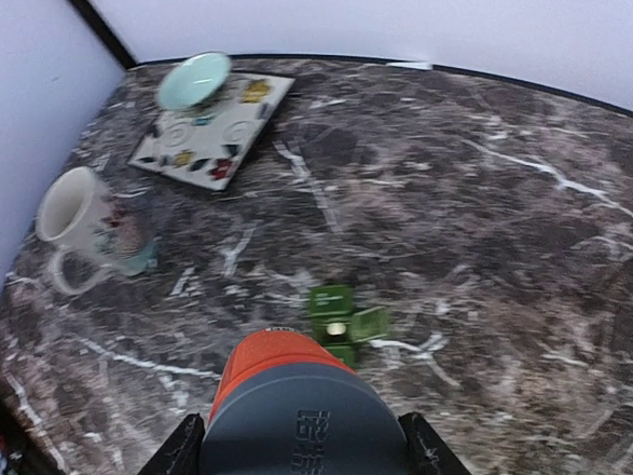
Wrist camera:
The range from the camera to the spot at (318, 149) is 45 centimetres.
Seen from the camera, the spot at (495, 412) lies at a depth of 28 centimetres.
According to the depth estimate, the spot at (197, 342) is 38 centimetres from the camera.
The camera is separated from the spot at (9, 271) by 53 centimetres.
